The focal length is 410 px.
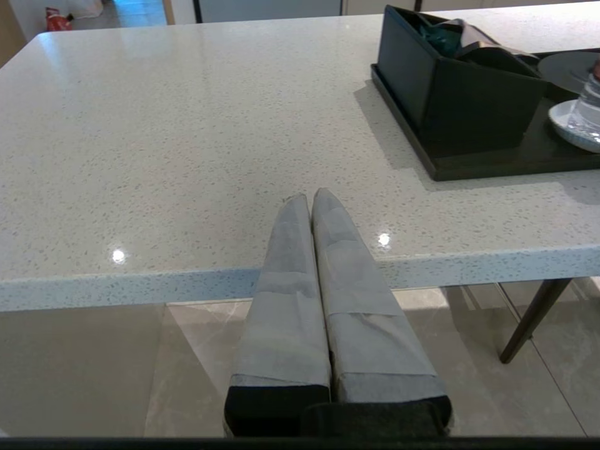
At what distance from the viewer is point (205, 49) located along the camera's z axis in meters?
0.603

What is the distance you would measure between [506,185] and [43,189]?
0.434 m

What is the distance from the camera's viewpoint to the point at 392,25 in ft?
1.585

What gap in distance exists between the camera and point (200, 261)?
311 millimetres

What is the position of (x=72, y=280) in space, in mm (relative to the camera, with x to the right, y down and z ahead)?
(-175, 43, 297)

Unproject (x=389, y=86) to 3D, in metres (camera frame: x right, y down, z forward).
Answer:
(0.108, -0.168, 0.500)

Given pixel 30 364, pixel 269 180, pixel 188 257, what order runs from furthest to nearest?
pixel 30 364
pixel 269 180
pixel 188 257

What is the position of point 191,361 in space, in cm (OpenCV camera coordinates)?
(-32.1, 40.2, 116.6)

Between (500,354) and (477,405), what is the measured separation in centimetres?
17.8

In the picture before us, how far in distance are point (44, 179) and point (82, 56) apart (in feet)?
1.009

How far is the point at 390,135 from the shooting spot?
442 mm

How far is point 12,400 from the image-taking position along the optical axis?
0.515 m

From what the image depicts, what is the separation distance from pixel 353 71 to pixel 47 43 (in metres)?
0.493

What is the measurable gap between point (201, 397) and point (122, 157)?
2.883 ft

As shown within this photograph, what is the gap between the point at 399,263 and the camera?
31.7 centimetres

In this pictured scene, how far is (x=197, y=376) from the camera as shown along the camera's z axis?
3.718ft

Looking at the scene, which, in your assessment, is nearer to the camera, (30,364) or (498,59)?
(498,59)

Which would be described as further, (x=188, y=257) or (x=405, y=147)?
(x=405, y=147)

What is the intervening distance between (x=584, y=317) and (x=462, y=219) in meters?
1.210

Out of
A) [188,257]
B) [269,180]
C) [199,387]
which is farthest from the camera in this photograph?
[199,387]

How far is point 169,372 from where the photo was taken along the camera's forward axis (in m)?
1.139

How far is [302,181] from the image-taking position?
15.12 inches

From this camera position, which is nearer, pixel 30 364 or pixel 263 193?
pixel 263 193
